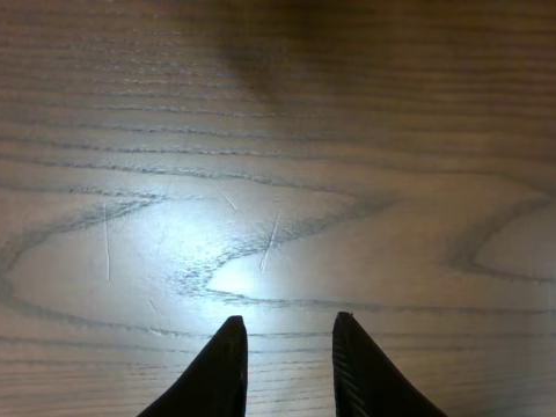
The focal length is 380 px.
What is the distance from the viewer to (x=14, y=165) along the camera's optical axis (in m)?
0.162

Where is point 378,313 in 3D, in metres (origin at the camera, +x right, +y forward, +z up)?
(0.056, 0.206, -0.058)

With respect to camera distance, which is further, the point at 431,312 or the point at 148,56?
the point at 431,312

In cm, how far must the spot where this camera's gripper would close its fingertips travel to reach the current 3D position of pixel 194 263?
10.1

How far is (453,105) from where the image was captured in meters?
0.168

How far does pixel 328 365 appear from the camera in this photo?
0.217m

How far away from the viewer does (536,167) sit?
0.183 metres

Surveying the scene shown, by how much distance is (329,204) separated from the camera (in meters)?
0.181

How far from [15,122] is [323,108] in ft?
0.423

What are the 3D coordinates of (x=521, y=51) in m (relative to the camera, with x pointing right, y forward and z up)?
(0.108, 0.162, 0.070)

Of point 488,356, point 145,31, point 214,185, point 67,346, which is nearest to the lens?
point 145,31

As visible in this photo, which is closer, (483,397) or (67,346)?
(67,346)

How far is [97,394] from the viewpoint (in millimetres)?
211

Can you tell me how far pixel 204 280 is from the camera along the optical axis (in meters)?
0.190

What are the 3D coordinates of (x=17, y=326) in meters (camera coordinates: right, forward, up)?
(-0.130, 0.191, -0.059)

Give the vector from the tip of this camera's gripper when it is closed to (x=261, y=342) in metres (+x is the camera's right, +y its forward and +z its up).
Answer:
(-0.011, 0.112, -0.039)

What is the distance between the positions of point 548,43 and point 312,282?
155 millimetres

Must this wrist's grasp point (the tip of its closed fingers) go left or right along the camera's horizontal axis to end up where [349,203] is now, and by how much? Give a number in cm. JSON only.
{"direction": "right", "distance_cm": 3.2}

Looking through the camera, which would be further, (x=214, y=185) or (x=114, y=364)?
(x=114, y=364)

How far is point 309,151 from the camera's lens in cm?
17.0

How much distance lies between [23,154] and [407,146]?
16.9 centimetres

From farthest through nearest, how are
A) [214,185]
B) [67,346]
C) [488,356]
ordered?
[488,356], [67,346], [214,185]

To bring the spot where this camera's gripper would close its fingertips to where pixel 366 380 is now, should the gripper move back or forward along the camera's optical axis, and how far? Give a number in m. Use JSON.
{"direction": "back", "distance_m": 0.033}

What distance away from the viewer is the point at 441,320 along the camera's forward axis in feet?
0.696

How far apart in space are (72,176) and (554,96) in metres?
0.223

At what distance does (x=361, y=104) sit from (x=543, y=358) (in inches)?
7.95

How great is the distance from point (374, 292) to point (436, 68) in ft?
0.376
